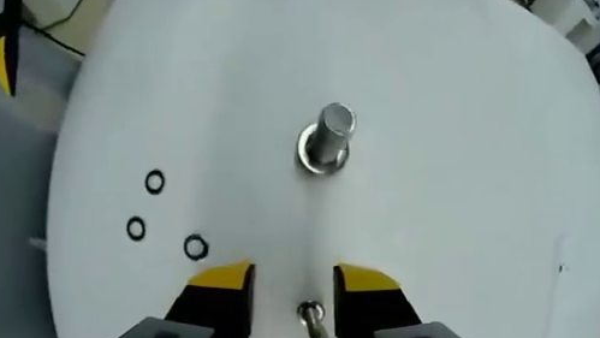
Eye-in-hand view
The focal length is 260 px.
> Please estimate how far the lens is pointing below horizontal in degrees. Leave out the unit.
76
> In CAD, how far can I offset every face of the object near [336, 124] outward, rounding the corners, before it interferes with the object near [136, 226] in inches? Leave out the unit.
5
